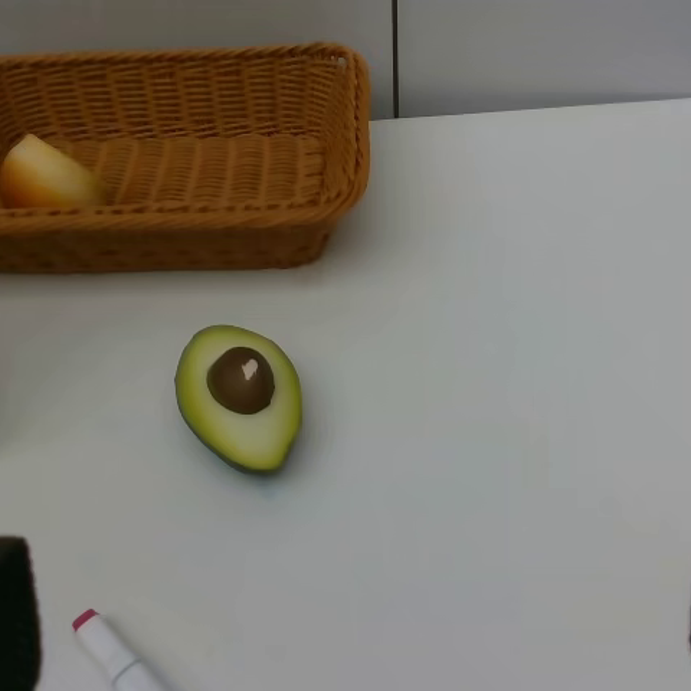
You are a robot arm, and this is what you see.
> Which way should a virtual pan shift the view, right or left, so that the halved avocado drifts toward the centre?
left
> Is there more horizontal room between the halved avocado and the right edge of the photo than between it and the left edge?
yes
